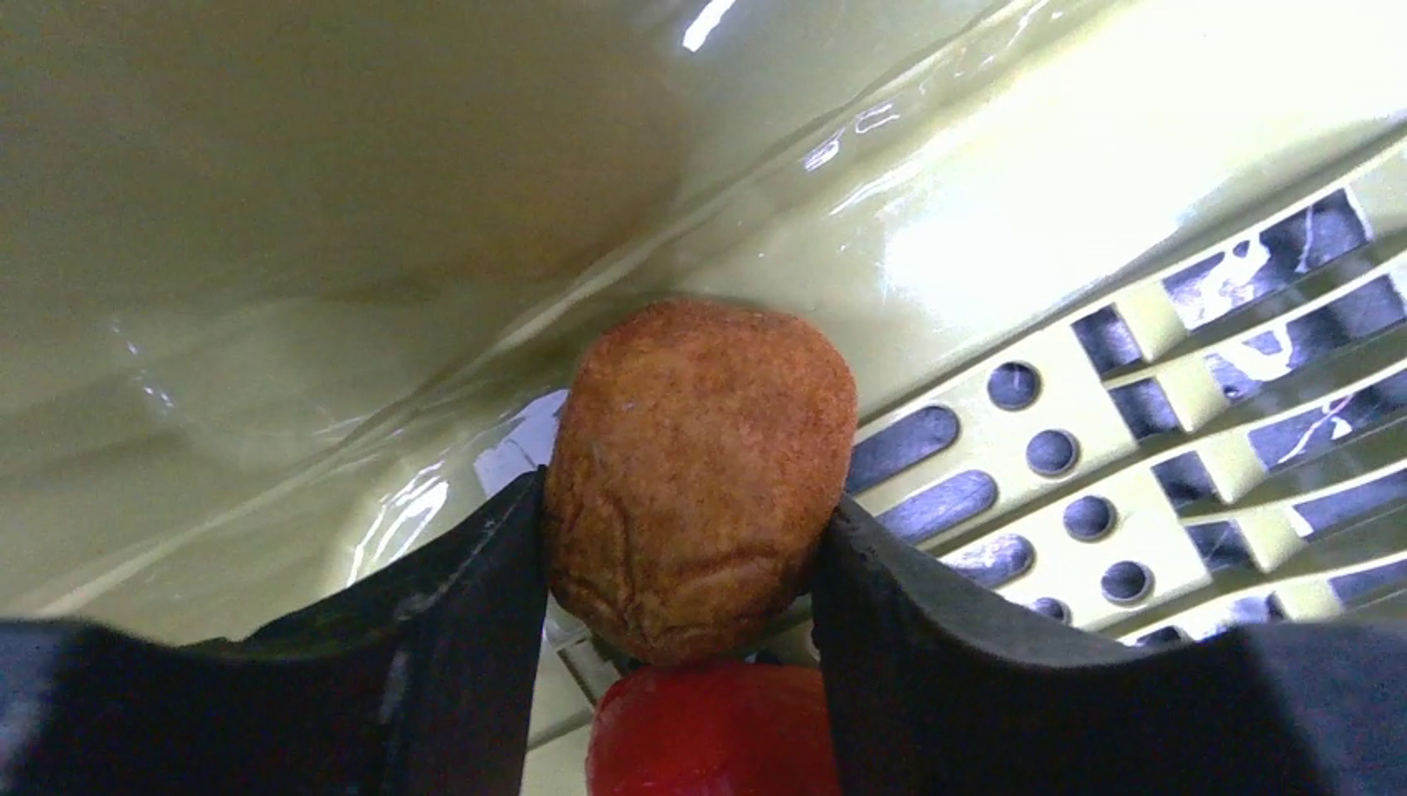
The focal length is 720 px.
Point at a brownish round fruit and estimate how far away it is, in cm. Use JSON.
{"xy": [701, 456], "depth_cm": 11.5}
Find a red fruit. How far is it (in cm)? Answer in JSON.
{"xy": [710, 728], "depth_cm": 12.6}
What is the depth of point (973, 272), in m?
0.136
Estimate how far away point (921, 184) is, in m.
0.134
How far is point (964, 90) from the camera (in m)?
0.127
